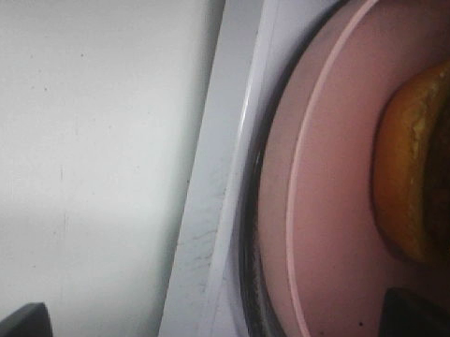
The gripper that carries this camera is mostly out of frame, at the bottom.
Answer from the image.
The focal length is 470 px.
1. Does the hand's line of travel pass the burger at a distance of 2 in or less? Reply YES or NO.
NO
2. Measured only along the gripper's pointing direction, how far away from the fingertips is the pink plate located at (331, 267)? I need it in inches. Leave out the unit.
4.6
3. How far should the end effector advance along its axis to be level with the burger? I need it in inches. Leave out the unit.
4.6
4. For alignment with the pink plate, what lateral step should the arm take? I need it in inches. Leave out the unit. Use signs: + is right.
+2.7
